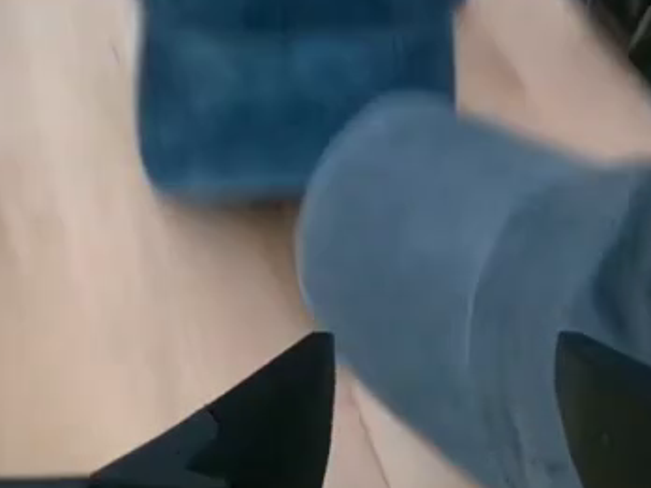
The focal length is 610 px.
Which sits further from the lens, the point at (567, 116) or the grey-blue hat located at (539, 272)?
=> The point at (567, 116) is further away.
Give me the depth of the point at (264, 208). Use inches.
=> 11.2 inches, roughly.
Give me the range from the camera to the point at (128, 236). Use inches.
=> About 11.1 inches.
